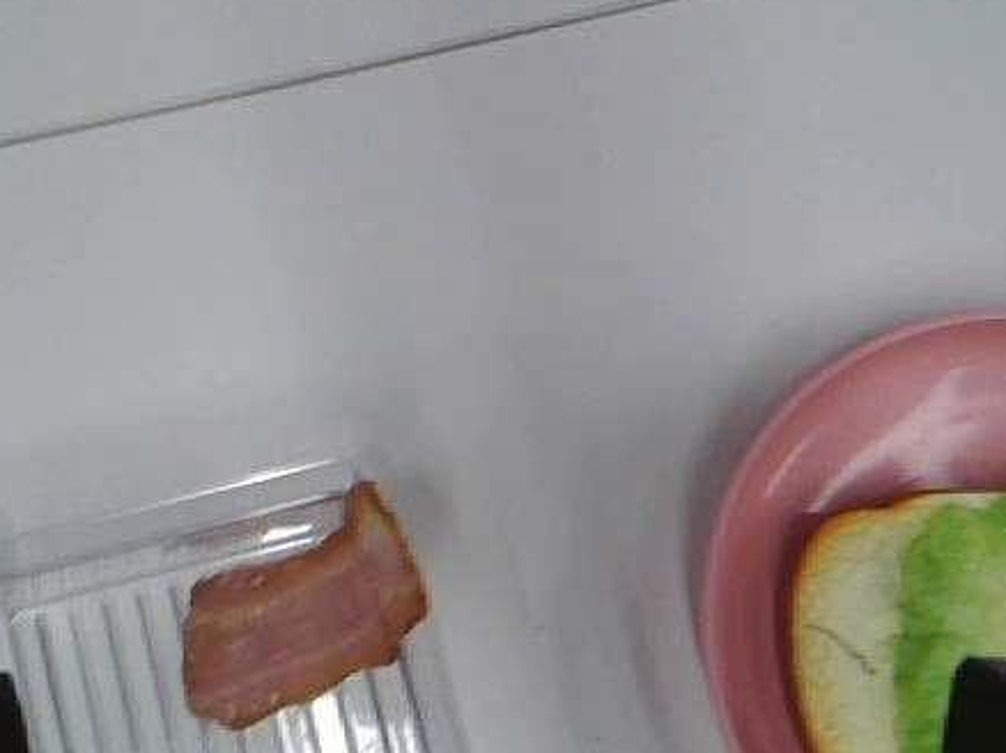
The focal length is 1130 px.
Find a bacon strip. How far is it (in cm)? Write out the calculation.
Location: (292, 625)
Edge pixels: (265, 565), (336, 683)
Apparent span = √((336 − 265)² + (683 − 565)²) = 138 px
Physical span ≈ 4.5 cm
Distance from the camera = focal length × physical span / apparent span = 1130 × 4.5 / 138 = 36.8 cm
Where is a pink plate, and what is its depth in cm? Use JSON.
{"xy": [986, 400], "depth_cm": 37.6}
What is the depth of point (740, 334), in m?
0.387
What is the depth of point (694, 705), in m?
0.369
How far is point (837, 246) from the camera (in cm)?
39.2
